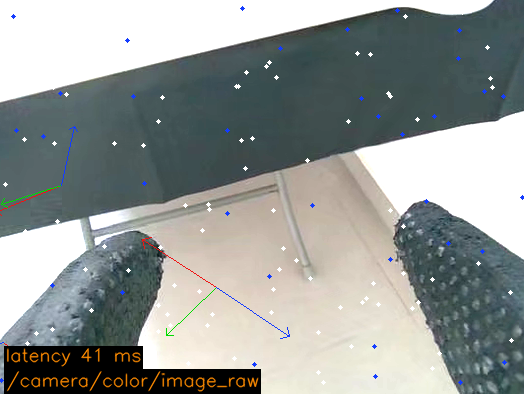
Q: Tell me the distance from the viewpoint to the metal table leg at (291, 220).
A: 96 centimeters.
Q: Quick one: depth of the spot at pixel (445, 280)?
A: 8 centimeters.
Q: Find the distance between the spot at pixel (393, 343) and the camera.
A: 86 centimeters.
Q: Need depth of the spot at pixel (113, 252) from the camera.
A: 8 centimeters.
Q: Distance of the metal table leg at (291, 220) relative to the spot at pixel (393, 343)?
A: 36 centimeters.
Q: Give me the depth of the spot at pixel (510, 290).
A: 6 centimeters.
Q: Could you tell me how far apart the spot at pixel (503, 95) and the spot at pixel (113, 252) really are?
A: 42 centimeters.
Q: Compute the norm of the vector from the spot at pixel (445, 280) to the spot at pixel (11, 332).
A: 8 centimeters.
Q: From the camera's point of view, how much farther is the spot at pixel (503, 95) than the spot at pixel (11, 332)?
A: 33 centimeters.
